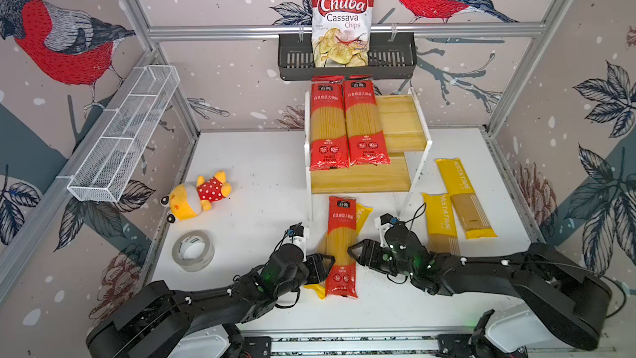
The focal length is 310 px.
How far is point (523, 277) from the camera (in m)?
0.466
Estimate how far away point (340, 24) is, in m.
0.869
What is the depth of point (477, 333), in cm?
65.7
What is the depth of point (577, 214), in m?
0.843
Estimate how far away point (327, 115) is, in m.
0.767
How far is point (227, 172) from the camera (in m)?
1.071
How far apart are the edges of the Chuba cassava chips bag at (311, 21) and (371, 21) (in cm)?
16.7
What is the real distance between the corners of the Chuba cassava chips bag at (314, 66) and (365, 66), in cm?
14.7
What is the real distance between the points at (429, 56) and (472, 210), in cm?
52.3
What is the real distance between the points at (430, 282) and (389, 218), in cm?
21.2
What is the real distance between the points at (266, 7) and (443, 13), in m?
0.531
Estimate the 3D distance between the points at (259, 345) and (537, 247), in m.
0.643
